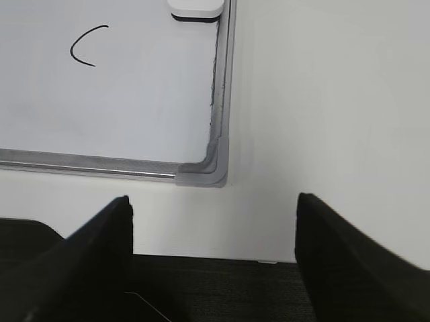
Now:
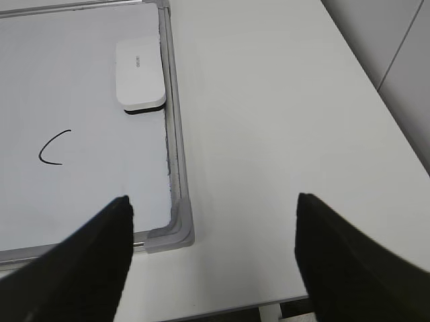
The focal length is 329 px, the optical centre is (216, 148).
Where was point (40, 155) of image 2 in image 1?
[72, 51]
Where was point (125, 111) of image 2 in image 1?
[172, 15]
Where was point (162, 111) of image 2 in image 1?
[216, 24]
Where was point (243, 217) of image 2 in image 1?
[284, 169]
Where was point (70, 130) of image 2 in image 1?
[107, 26]
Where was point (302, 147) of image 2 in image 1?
[369, 104]
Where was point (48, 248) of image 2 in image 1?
[73, 158]
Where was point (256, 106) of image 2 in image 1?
[326, 41]
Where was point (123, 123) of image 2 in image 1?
[168, 30]
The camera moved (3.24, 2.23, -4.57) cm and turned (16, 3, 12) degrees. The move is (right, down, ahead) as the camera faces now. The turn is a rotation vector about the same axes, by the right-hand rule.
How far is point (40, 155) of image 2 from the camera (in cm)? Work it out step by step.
Same point in image 1: (72, 51)
Lens distortion: small
Corrected for the turn = (72, 51) rotated by (-16, -3, -12) degrees = (48, 177)
Shift in y = 177 - 155 = 22 px
Pixels from centre = 177 - 148 = 29 px
Depth = (focal length * move down - pixels from centre * move ahead) / shift = (329 * 2.23 - 29 * (-4.57)) / 22 = (733.67 - (-132.53)) / 22 = 866.2 / 22 = 39.4 cm
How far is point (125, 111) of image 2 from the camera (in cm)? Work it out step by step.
Same point in image 1: (172, 15)
Lens distortion: small
Corrected for the turn = (172, 15) rotated by (-16, -3, -12) degrees = (142, 125)
Shift in x = 142 - 125 = 17 px
Pixels from centre = 142 - 216 = -74 px
Depth = (focal length * move right - pixels from centre * move ahead) / shift = (329 * 3.24 - (-74) * (-4.57)) / 17 = (1065.96 - 338.18) / 17 = 727.78 / 17 = 42.8 cm
